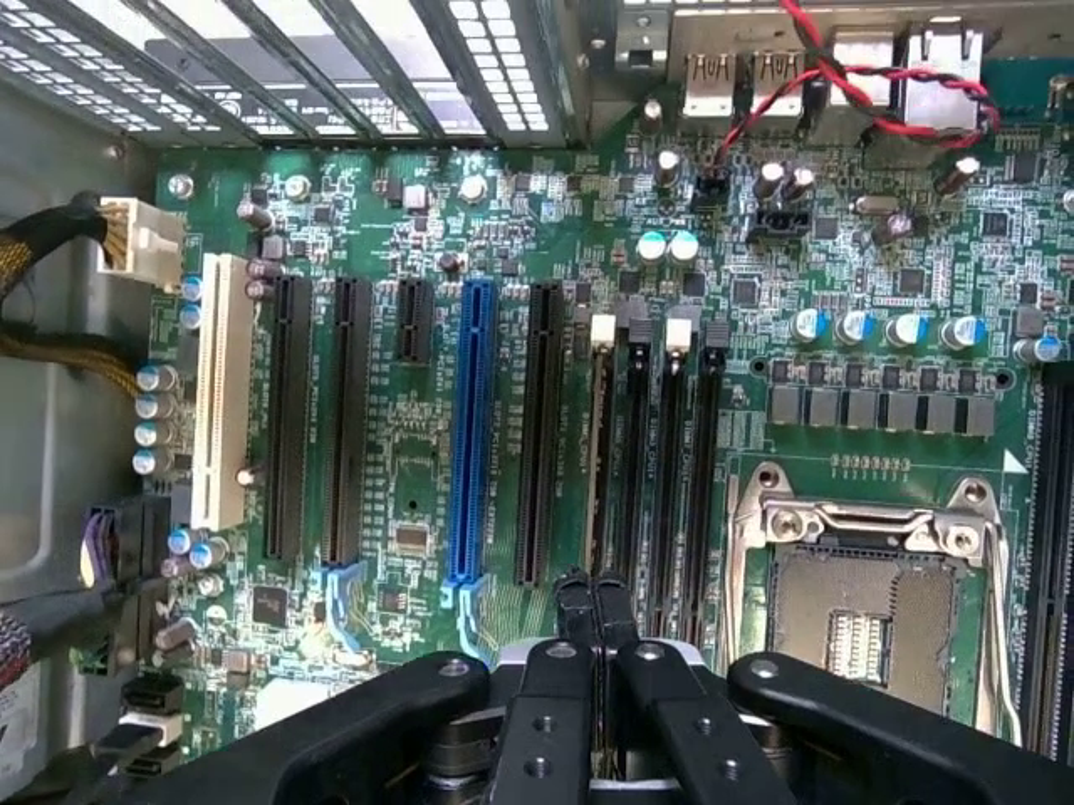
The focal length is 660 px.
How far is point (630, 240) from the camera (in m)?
0.199
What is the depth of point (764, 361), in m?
0.193
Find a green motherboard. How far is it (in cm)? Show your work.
Pixel: (890, 431)
Edge pixels: (248, 440), (1036, 421)
Size in pixels = √((1036 − 248)² + (440 − 421)²) = 788 px
True size ≈ 23.8 cm
Distance from the camera = focal length × true size ÷ size in pixels = 660 × 23.8 ÷ 788 = 19.9 cm
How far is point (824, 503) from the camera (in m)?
0.188
